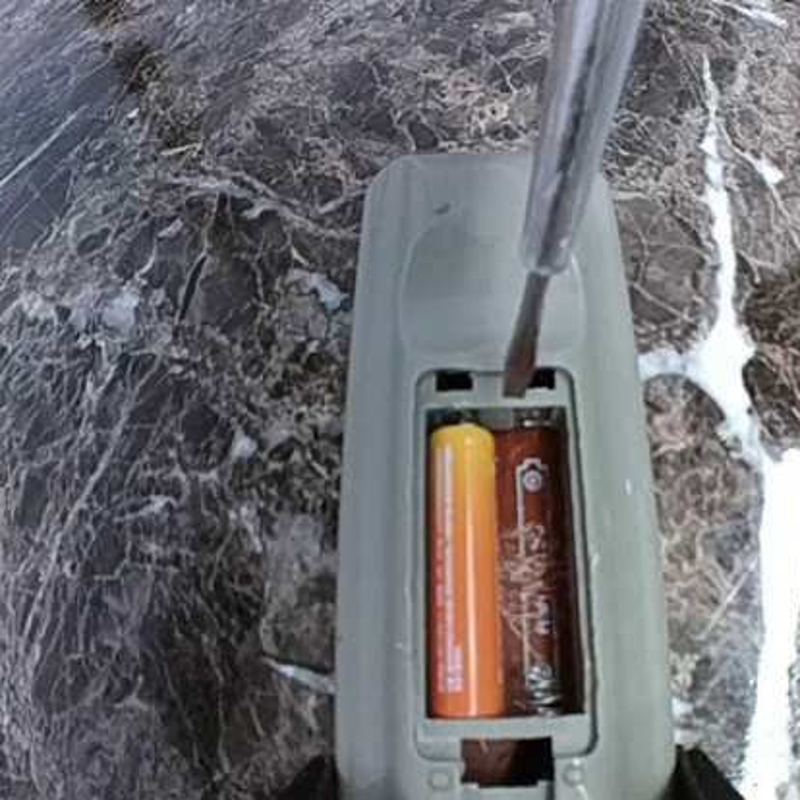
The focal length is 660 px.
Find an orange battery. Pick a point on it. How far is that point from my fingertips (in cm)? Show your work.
Where the fingertips would meet: at (509, 786), depth ≈ 9.2 cm
Orange battery: at (464, 625), depth ≈ 8.7 cm
Ahead = object depth - fingertip depth = 8.7 - 9.2 = -0.5 cm
Right of the fingertips ≈ -0.6 cm
Down from the fingertips ≈ -2.8 cm
Total distance = sqrt(ahead^2 + right^2 + down^2) = sqrt((-0.5)^2 + (-0.6)^2 + (-2.8)^2) = 2.9 cm
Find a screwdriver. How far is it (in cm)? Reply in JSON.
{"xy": [601, 2], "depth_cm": 4.8}
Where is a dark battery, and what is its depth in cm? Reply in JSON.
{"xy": [534, 509], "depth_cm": 9.8}
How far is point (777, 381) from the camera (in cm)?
12.2
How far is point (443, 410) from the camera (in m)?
0.099
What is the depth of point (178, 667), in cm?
10.6
